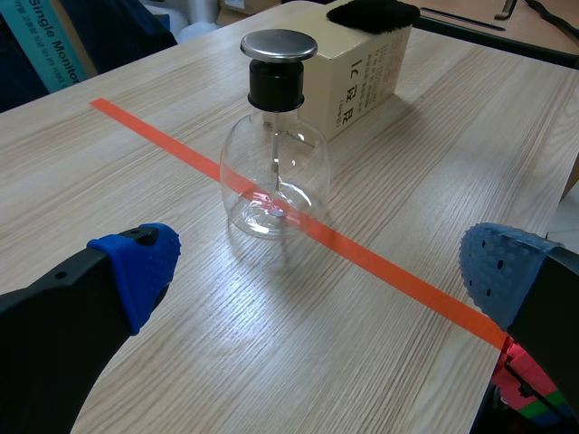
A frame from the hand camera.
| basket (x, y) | not in the image |
| point column 30, row 127 camera distance | 42.7cm |
| camera depth of the cardboard box @ column 369, row 63 | 39.3cm |
| lens-to-point column 315, row 297 distance | 27.8cm |
